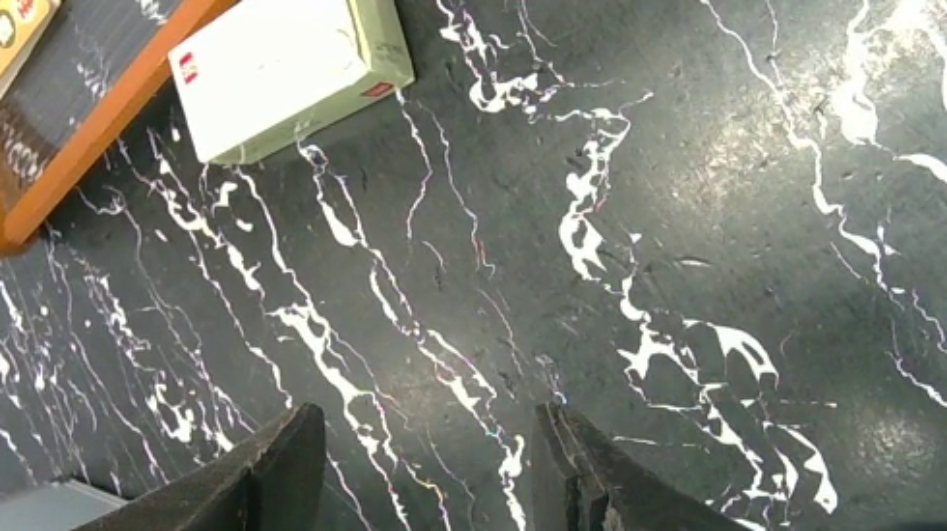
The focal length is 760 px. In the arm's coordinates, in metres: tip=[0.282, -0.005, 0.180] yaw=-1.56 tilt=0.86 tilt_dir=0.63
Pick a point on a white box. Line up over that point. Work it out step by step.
White box: at (308, 51)
Going straight down, the gripper lands at: (681, 296)
Gap right in the picture ~ -0.149 m
Gap up in the picture ~ 0.094 m
Picture right, in the arm's axes = (cos(yaw), sin(yaw)) = (cos(-1.56), sin(-1.56)) = (0.011, -1.000)
Picture up, in the arm's axes = (-sin(yaw), cos(yaw)) = (1.000, 0.011)
Move = gap right * picture right + gap up * picture up = -0.149 * (0.011, -1.000) + 0.094 * (1.000, 0.011) = (0.092, 0.150) m
Goal = tip + move = (0.282, -0.005) + (0.092, 0.150) = (0.374, 0.145) m
Distance to move = sqrt(0.092**2 + 0.150**2) = 0.176 m
Lined up to begin with (within 0.02 m)? 0.176 >= 0.02, so no
